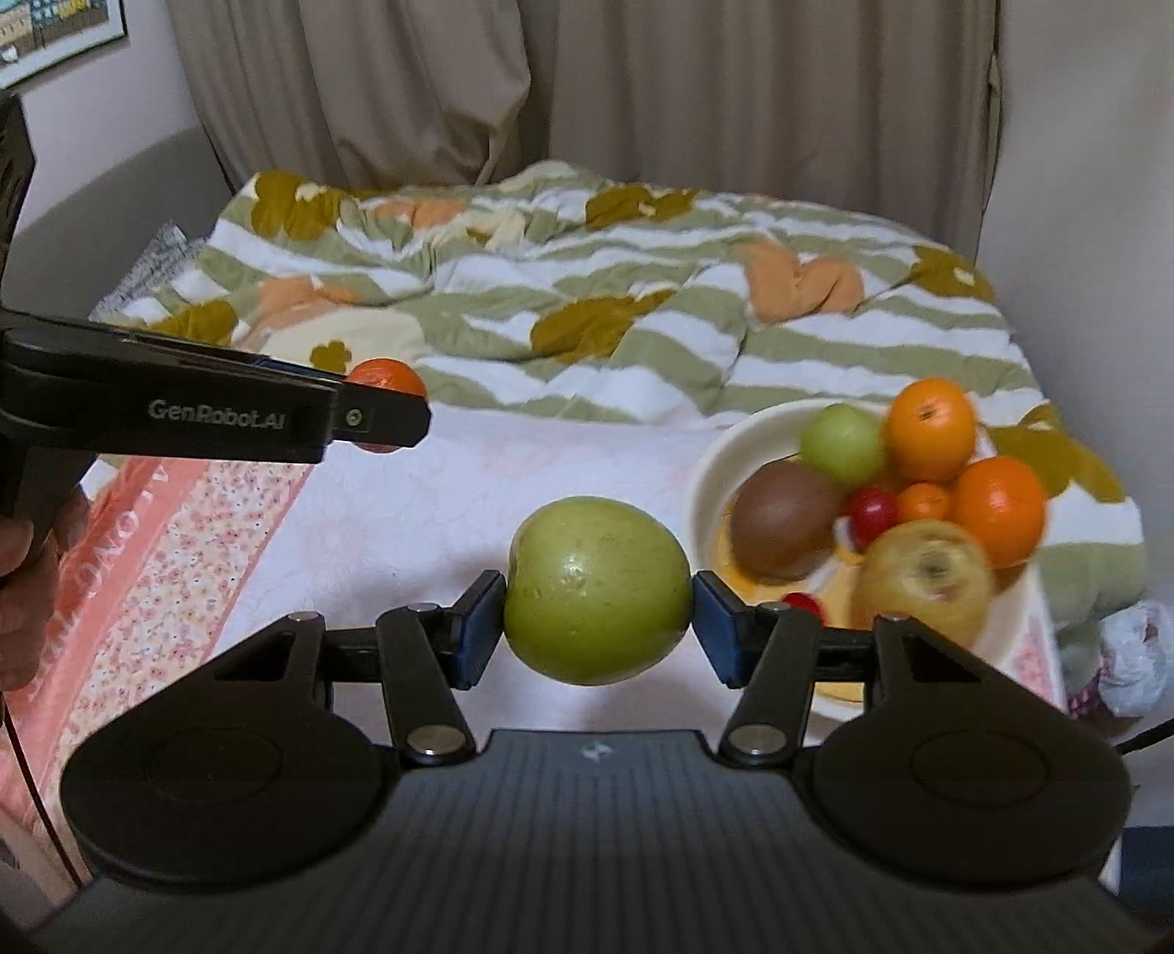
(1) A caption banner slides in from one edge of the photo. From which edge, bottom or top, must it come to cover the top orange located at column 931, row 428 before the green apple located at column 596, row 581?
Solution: Top
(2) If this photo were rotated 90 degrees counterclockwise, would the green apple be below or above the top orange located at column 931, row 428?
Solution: Below
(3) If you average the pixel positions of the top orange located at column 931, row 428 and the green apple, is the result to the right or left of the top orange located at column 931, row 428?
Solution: Left
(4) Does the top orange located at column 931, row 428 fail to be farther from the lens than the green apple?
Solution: No
